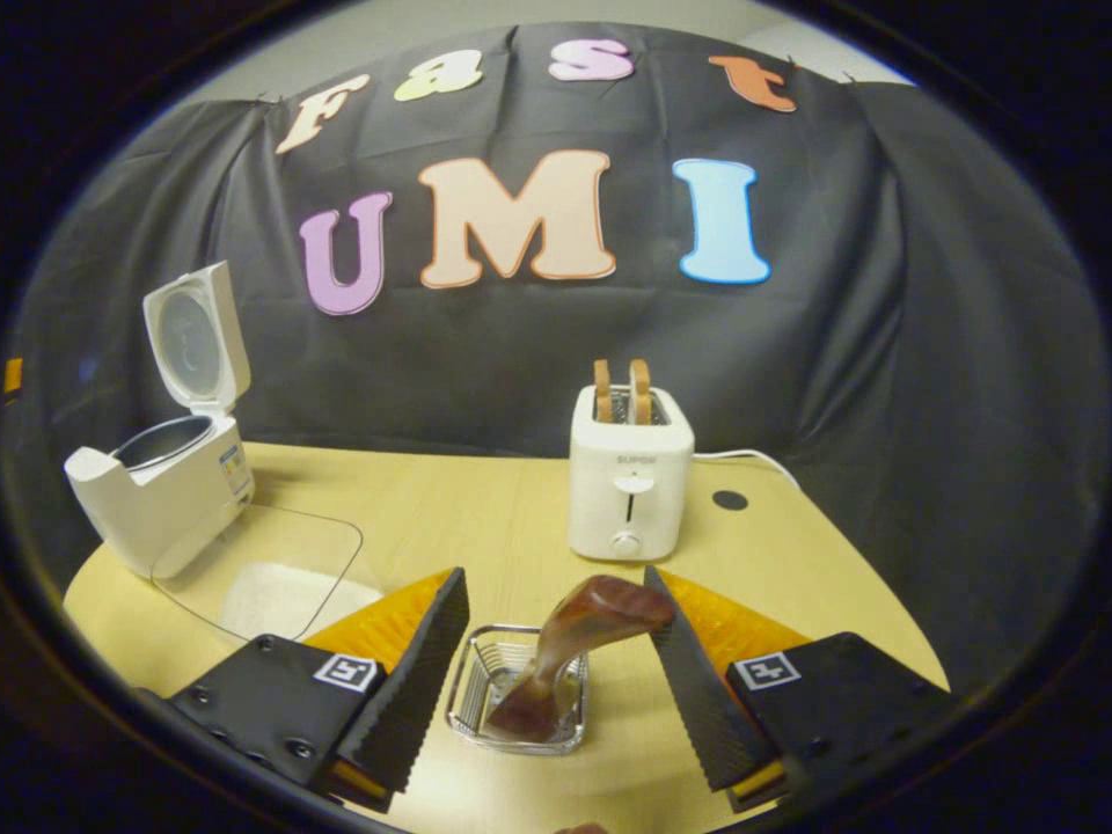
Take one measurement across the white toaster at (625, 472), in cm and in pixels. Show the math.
Actual size: about 11.0 cm
Edges: (570, 470), (687, 475)
Size in the image = sqrt((687 - 570)^2 + (475 - 470)^2) = 117 px
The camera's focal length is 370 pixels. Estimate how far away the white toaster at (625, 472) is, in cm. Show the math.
Depth = focal length * actual size / size in the image = 370 * 11.0 / 117 = 34.8 cm
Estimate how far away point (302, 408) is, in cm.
73.6
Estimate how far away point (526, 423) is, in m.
0.69
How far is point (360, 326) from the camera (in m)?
0.66
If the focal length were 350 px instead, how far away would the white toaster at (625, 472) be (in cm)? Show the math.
Depth = focal length * actual size / size in the image = 350 * 11.0 / 117 = 32.9 cm
